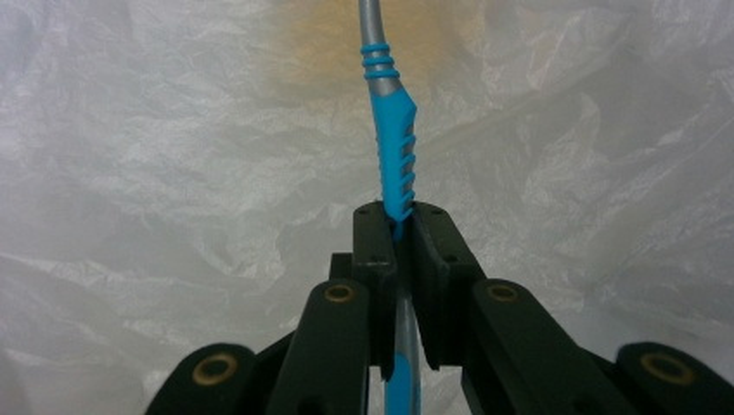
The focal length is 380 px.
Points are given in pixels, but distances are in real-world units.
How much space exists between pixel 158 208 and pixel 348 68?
0.11 m

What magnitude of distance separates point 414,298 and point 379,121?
44 mm

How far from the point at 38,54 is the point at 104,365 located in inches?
6.17

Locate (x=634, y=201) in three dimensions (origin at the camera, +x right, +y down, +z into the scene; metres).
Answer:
(0.126, -0.003, 0.176)

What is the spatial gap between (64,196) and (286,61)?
0.394ft

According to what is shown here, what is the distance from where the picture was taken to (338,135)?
0.589 feet

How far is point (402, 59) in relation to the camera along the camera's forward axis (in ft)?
0.63

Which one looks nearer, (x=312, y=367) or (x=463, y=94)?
(x=312, y=367)

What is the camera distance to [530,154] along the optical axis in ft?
0.59

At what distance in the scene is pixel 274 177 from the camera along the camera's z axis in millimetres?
173

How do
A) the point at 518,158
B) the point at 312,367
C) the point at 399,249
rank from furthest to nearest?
the point at 518,158
the point at 399,249
the point at 312,367

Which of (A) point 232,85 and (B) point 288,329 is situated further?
(A) point 232,85

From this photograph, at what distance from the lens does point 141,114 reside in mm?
180

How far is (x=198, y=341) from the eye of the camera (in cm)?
15.4

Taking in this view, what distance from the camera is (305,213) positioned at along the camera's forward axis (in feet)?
0.55

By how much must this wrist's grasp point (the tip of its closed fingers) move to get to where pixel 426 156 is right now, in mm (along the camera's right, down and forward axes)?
(18, -32, 63)

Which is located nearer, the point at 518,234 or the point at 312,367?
the point at 312,367

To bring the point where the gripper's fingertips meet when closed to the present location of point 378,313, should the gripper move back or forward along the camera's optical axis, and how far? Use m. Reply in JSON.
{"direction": "back", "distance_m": 0.038}

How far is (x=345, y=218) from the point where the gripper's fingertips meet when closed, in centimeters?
5.8

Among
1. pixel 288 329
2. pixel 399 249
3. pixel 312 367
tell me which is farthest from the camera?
pixel 288 329

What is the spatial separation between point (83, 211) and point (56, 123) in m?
0.05

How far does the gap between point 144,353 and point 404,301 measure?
0.12 m

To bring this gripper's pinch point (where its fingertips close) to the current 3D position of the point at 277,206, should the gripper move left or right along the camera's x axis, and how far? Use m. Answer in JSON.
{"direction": "left", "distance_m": 0.050}

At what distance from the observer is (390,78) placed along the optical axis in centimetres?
8.6

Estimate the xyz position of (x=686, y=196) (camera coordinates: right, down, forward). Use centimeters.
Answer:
(15.3, -0.6, 17.8)

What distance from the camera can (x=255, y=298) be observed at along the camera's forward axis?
0.16 m

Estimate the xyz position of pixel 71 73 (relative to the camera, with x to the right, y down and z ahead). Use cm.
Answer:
(-14.6, -6.7, 18.5)
